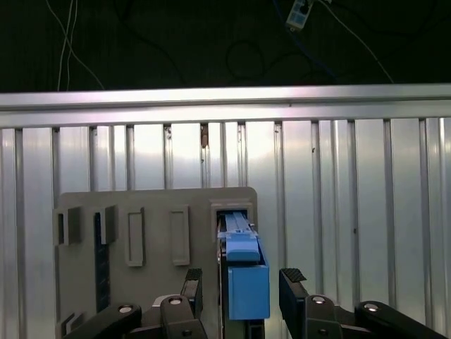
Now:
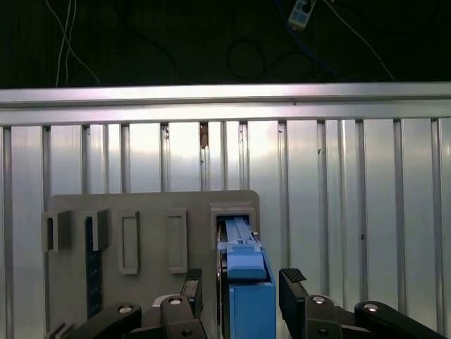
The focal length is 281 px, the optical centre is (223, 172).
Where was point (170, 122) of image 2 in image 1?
[172, 123]
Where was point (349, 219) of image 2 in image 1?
[342, 214]
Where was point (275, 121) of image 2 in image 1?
[272, 122]
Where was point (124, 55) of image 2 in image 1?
[125, 56]
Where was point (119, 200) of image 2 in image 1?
[125, 197]
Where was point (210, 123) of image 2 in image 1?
[210, 124]
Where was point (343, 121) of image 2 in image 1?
[336, 122]
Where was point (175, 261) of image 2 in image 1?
[178, 254]
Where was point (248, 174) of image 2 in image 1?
[246, 171]
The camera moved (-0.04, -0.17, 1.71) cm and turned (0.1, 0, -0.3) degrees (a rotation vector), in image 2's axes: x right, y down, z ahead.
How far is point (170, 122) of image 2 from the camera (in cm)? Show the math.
Same point in image 1: (172, 123)
Lens distortion: small
With the camera's turn undone = (172, 123) rotated by (-0.1, 0, 0.3) degrees = (172, 123)
Parallax in x = 172 - 170 = 2 px, too small to triangulate
Depth by eye: about 28.5 cm
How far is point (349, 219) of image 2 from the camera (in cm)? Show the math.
Same point in image 1: (342, 214)
Lens distortion: small
With the camera's turn undone = (342, 214) rotated by (-0.1, 0, 0.3) degrees = (342, 215)
Parallax in x = 342 - 349 = -7 px, too small to triangulate
Depth by eye: about 28.5 cm
